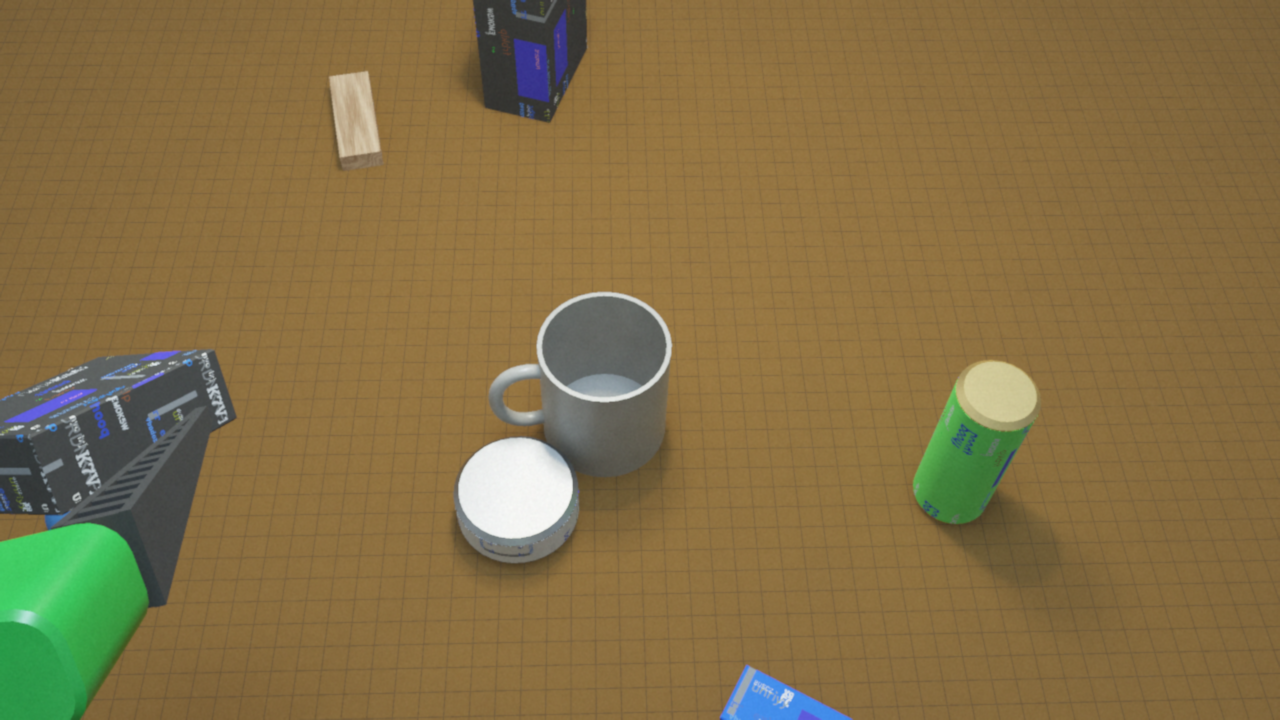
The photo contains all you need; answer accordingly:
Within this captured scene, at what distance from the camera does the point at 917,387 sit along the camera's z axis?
890mm

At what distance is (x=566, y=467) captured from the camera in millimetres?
803

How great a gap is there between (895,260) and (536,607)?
0.416 metres

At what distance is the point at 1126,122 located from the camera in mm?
1062

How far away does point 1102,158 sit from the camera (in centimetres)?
103.5

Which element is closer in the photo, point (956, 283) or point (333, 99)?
point (956, 283)

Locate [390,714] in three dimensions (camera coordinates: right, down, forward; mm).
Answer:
(-158, 224, 737)

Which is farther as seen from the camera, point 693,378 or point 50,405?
point 693,378

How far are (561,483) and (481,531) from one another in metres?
0.063

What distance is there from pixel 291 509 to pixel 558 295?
26.4 cm

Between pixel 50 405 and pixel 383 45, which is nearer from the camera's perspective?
pixel 50 405

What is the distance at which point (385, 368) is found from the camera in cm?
88.9

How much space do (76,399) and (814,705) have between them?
1.526 feet

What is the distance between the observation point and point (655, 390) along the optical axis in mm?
775

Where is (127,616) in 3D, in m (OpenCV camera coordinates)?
(-0.121, 0.061, 0.275)

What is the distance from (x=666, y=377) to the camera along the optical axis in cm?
78.6

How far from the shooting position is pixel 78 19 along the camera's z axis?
43.71 inches
